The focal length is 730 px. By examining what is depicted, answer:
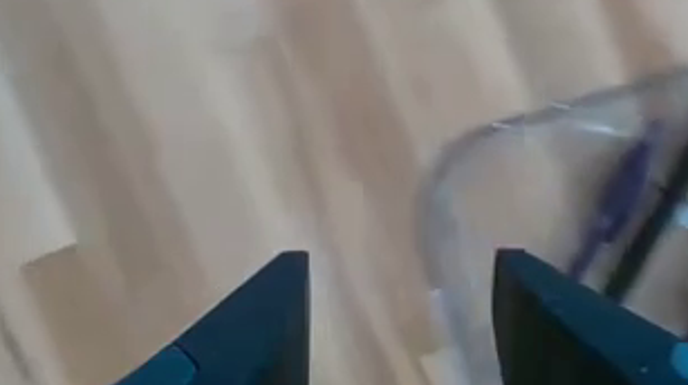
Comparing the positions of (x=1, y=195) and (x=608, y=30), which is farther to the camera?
(x=1, y=195)

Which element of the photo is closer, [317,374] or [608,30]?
[608,30]

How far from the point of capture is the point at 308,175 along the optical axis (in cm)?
34.2

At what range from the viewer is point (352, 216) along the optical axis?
343 mm

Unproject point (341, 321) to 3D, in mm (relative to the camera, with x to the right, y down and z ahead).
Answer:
(-1, 61, 351)

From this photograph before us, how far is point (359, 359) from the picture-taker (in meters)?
0.353

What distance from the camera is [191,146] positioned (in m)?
0.342

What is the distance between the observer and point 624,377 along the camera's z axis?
0.069 meters

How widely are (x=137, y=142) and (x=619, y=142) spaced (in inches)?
8.84

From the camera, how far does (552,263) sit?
0.342m

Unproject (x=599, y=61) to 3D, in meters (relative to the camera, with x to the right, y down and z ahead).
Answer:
(0.116, -0.060, 0.328)

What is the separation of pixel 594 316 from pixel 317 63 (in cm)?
26.5

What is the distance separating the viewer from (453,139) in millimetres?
336

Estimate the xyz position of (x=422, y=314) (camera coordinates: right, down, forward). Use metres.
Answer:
(0.037, 0.057, 0.348)

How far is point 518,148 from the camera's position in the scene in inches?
13.20

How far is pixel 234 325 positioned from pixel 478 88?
0.271 meters

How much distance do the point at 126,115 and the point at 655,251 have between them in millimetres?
256

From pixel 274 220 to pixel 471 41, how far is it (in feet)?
0.407

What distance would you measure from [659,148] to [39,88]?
0.957ft

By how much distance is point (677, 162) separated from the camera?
0.331m

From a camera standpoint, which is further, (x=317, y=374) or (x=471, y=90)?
(x=317, y=374)
